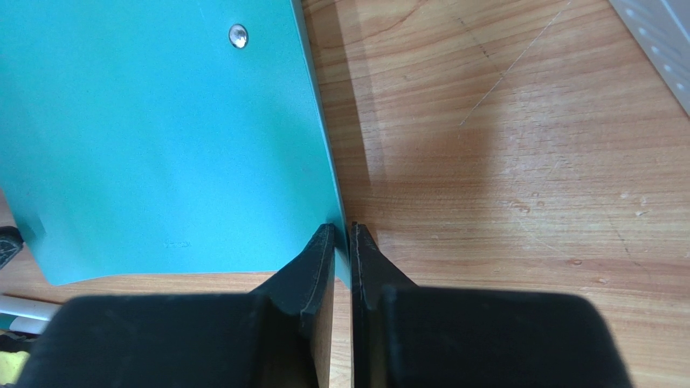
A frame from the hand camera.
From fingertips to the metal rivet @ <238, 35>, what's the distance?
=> around 9.0 centimetres
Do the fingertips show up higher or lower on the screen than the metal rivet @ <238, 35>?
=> lower
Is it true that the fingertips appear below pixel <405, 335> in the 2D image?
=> no
